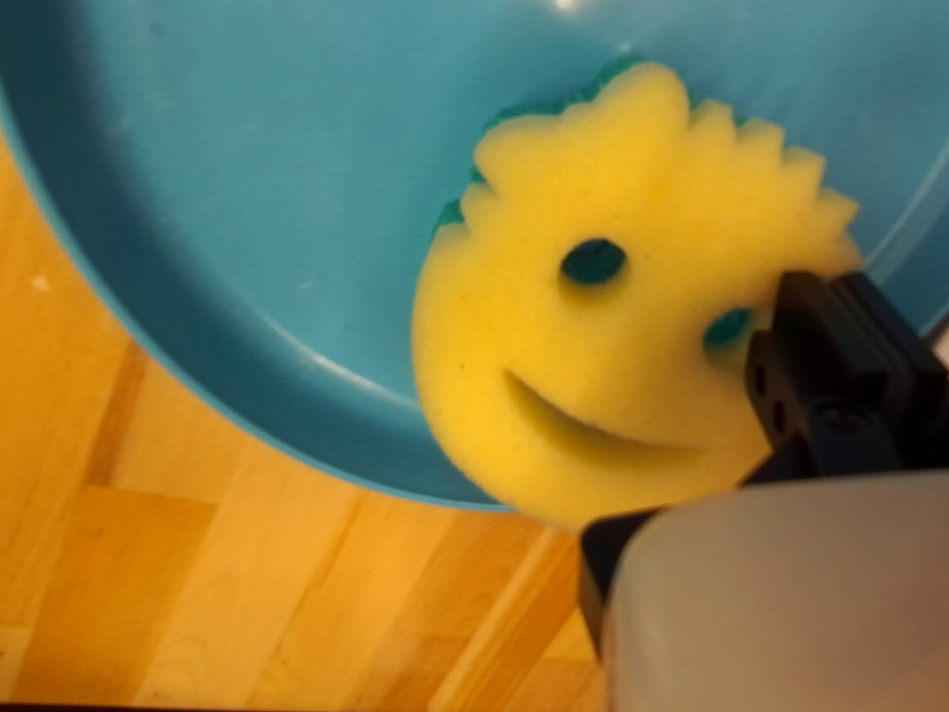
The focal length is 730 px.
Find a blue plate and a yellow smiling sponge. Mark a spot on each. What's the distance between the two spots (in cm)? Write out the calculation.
Blue plate: at (245, 113), depth ≈ 15.3 cm
Yellow smiling sponge: at (641, 210), depth ≈ 14.4 cm
Gap across the image ≈ 8.5 cm
Depth gap = 15.3 − 14.4 = 0.9 cm
Total distance = √(gap across the image² + depth gap²) = √(8.5² + 0.9²) = 8.5 cm
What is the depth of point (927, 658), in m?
0.061
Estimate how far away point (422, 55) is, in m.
0.158
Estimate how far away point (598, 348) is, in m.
0.156
